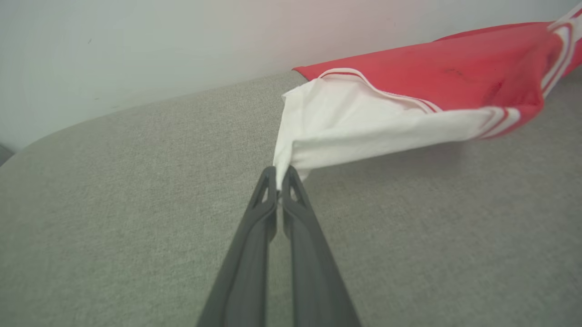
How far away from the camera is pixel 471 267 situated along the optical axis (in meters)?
0.123

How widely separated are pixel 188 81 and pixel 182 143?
0.310 meters

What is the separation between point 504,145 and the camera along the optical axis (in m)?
0.174

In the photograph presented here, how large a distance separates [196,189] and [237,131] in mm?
73

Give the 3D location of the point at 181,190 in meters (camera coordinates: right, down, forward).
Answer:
(-0.089, 0.028, 0.182)

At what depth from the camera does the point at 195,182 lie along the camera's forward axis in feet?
0.610

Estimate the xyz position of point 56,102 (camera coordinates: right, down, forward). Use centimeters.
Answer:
(-49.0, -11.4, 44.2)

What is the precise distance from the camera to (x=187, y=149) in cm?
21.6

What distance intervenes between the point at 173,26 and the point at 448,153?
0.467 meters

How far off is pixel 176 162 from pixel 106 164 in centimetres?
8.1

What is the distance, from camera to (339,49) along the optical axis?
492mm

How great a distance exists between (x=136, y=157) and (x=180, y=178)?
0.067 m

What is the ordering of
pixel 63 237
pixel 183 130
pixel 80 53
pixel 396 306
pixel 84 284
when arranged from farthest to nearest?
pixel 80 53 → pixel 183 130 → pixel 63 237 → pixel 84 284 → pixel 396 306

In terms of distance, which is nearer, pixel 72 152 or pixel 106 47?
pixel 72 152

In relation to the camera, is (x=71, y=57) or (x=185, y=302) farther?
(x=71, y=57)

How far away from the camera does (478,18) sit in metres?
0.505

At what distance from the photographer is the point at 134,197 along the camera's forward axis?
0.184 metres

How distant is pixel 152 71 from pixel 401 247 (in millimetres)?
517

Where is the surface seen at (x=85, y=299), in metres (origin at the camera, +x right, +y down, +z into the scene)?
(-0.131, 0.092, 0.134)

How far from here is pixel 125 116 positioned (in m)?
0.289

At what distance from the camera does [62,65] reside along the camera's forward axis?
39.5cm

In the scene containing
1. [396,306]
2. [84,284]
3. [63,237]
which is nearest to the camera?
[396,306]

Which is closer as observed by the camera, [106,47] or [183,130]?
[183,130]
